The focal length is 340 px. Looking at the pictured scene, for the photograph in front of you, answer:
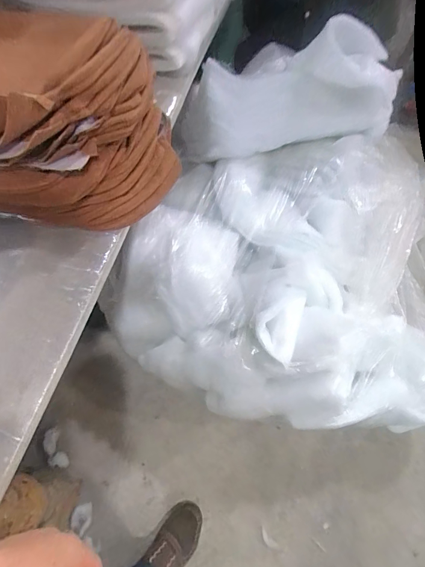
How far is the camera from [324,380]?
744 millimetres

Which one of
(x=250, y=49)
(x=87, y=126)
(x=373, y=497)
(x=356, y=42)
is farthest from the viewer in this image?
(x=250, y=49)

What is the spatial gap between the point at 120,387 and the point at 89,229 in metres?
0.77

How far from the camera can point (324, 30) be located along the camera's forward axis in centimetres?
73.2

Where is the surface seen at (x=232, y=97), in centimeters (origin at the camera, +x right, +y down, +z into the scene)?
(4.8, -44.1, 80.5)

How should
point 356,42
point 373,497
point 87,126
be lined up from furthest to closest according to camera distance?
point 373,497 → point 356,42 → point 87,126

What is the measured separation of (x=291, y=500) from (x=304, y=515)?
0.05 m

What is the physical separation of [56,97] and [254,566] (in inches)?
45.50

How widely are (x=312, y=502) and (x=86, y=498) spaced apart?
0.65m

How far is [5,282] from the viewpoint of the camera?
1.481ft

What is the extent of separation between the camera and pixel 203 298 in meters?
0.78

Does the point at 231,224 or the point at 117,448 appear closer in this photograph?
the point at 231,224

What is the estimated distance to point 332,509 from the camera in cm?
96.2

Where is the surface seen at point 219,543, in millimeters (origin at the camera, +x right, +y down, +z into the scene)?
(19, 728, 950)

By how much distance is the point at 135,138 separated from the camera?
1.541ft

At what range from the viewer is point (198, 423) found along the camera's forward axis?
1.07 meters

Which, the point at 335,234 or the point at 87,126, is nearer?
the point at 87,126

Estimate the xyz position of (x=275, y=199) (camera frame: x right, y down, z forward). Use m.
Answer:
(0.158, -0.211, 0.852)

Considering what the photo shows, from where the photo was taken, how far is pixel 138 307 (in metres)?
0.80

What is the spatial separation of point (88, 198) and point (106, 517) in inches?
37.04

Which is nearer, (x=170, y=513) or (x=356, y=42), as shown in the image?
(x=356, y=42)

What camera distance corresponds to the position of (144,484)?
1.01 meters

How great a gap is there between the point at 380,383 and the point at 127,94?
793 millimetres
